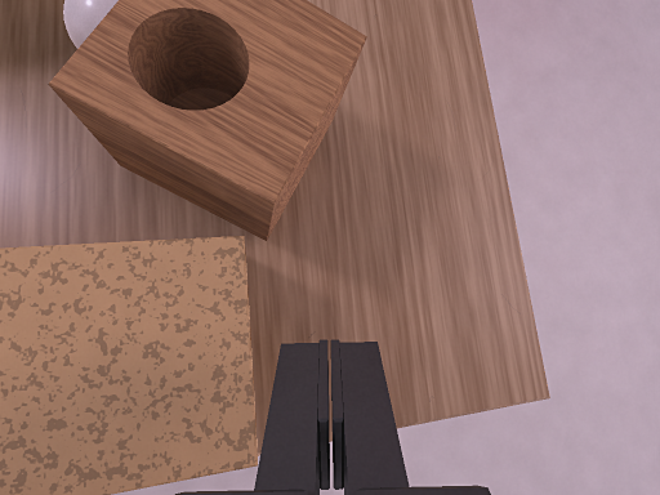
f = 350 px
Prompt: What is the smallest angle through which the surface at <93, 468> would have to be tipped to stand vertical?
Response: 90°

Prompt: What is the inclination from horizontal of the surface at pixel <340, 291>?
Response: 0°

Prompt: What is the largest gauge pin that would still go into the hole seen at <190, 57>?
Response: 1.5 in

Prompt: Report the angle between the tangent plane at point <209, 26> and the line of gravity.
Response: 0°

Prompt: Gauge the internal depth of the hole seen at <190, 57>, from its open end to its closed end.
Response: 1.8 in

